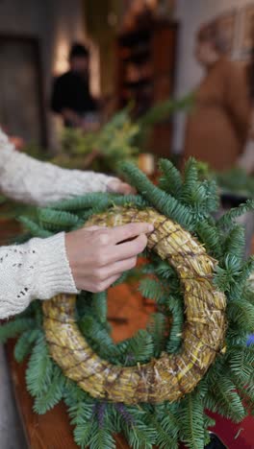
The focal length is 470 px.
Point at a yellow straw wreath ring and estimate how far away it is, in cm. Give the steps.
Pixel: (166, 366)
Opposite edges: (93, 396), (201, 245)
Apparent span = sqrt((201 - 93)**2 + (396 - 245)**2) = 186 px
Actual span ~ 28.4 cm
Depth = focal length * actual span / apparent span = 470 * 28.4 / 186 = 71.8 cm
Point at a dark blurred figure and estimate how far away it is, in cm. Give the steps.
Pixel: (218, 105)
Opposite edges: (215, 22), (218, 168)
Apparent span = sqrt((218 - 215)**2 + (168 - 22)**2) = 146 px
Actual span ~ 83.9 cm
Depth = focal length * actual span / apparent span = 470 * 83.9 / 146 = 270.1 cm
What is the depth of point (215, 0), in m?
2.776
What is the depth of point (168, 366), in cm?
72.0
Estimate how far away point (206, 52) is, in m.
2.860
